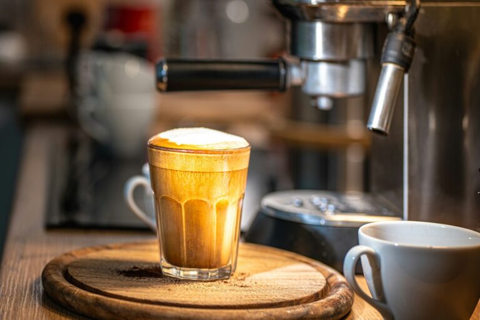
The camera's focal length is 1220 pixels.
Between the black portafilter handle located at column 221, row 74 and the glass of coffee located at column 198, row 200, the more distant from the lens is the black portafilter handle.
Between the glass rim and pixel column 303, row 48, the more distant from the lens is pixel column 303, row 48.
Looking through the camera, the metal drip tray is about 1052 millimeters away.
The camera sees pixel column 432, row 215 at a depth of 973 millimeters.
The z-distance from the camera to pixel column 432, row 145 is 971 millimeters.
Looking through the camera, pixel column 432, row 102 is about 969 millimeters away.
